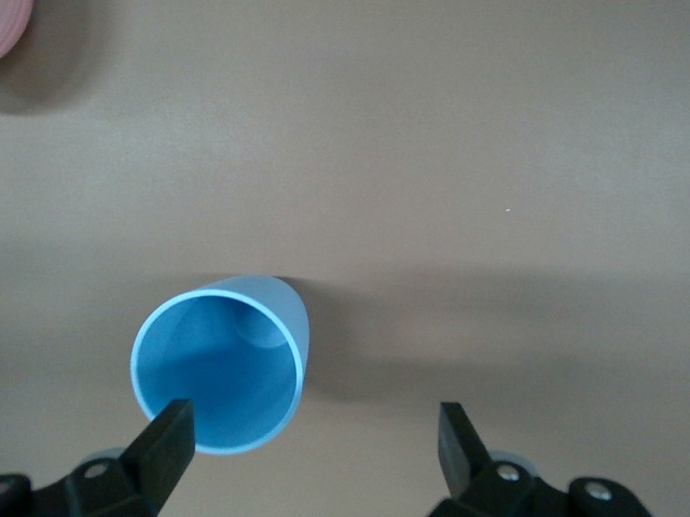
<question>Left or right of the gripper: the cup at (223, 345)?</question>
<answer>I'd say left.</answer>
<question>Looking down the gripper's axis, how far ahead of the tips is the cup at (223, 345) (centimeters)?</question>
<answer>The cup at (223, 345) is 11.2 centimeters ahead.</answer>
